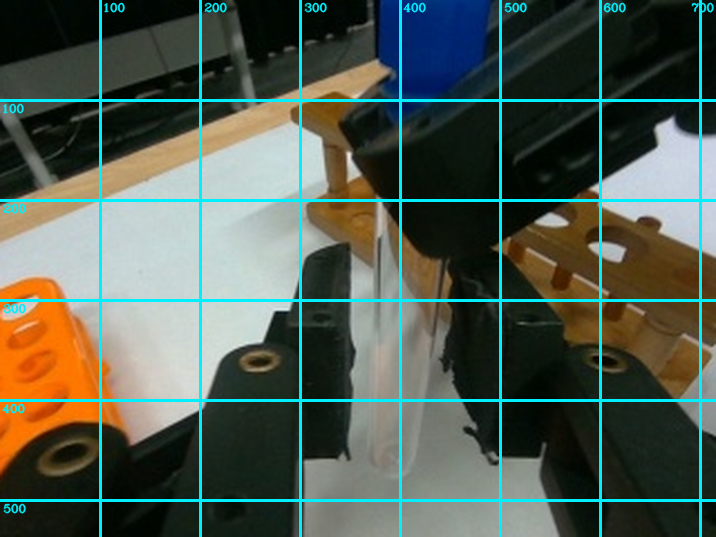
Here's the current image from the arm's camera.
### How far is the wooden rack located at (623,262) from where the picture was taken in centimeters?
17.8 centimetres

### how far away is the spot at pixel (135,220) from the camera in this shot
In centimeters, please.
36.4 centimetres

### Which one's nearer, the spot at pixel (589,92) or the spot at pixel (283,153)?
the spot at pixel (589,92)

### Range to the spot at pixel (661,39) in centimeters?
6.4 centimetres

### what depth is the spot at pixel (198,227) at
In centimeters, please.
35.3 centimetres

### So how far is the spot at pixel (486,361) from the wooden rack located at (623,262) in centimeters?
12.8 centimetres

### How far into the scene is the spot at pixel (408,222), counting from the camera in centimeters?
7.7 centimetres

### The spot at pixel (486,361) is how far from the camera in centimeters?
7.7 centimetres

